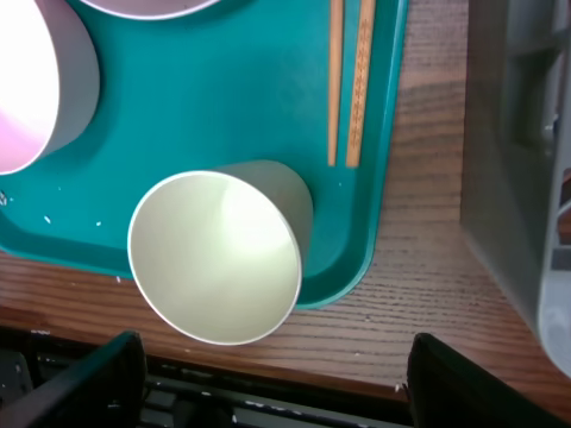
> The spot at column 394, row 128 closer than the spot at column 64, row 184?
Options: Yes | No
Yes
> What's the z-distance of the spot at column 104, row 266 from the camera?
Options: 93 centimetres | 14 centimetres | 49 centimetres | 26 centimetres
26 centimetres
> Tell me the distance from the viewpoint to the spot at column 144, row 265.
Options: 10 centimetres | 17 centimetres
17 centimetres
